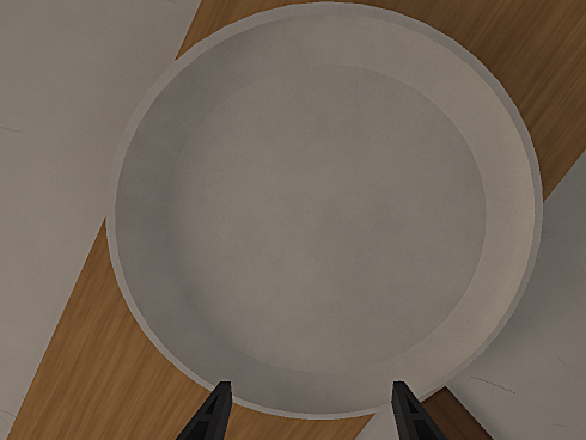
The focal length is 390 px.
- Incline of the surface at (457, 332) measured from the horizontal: 31°
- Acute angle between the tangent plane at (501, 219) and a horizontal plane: 27°
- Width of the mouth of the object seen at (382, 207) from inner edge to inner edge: 215 mm
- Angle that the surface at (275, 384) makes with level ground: 30°
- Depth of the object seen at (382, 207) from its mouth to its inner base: 16 mm
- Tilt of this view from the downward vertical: 16°
